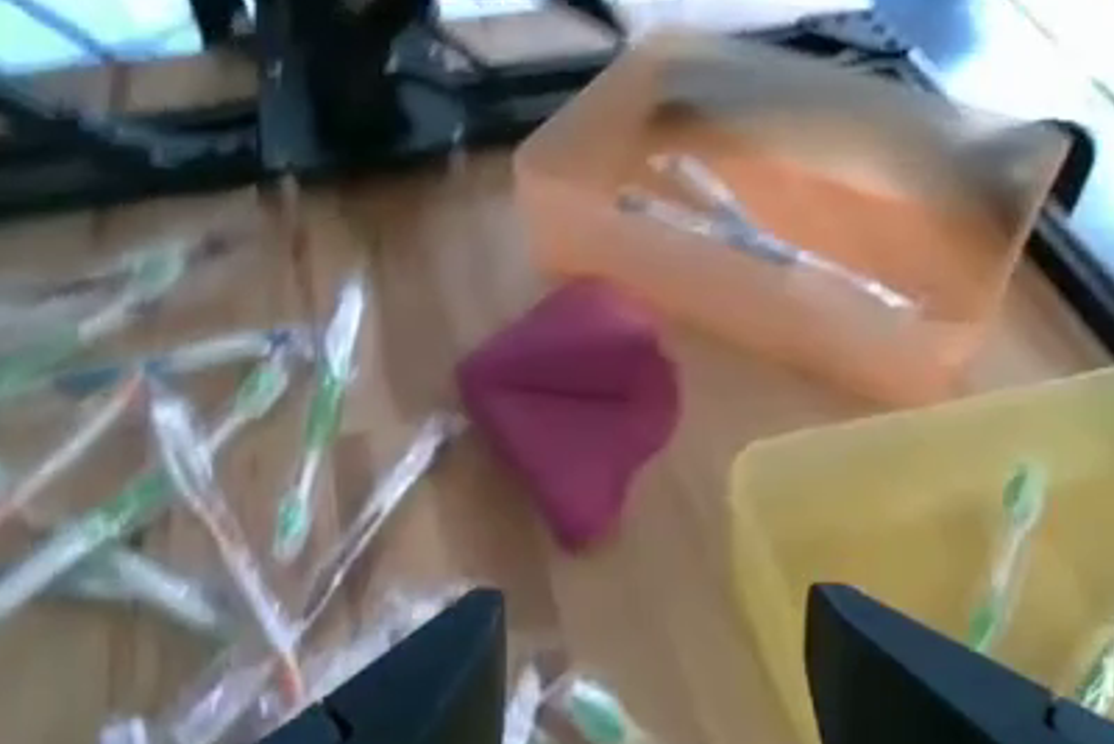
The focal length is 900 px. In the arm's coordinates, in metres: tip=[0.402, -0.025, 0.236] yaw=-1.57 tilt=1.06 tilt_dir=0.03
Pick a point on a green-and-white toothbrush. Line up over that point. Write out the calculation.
Green-and-white toothbrush: at (349, 313)
Going straight down, the gripper lands: below the picture
Gap right in the picture ≈ -0.152 m
Gap up in the picture ≈ 0.322 m
Picture right, in the arm's axes = (cos(yaw), sin(yaw)) = (cos(-1.57), sin(-1.57)) = (0.001, -1.000)
Picture up, in the arm's axes = (-sin(yaw), cos(yaw)) = (1.000, 0.001)
Move = gap right × picture right + gap up × picture up = -0.152 × (0.001, -1.000) + 0.322 × (1.000, 0.001) = (0.322, 0.152) m
Target = tip + move = (0.402, -0.025) + (0.322, 0.152) = (0.724, 0.127) m
Distance to move = √(0.322² + 0.152²) = 0.356 m
Lined up before the move (within 0.02 m)? 0.356 ≥ 0.02, so no
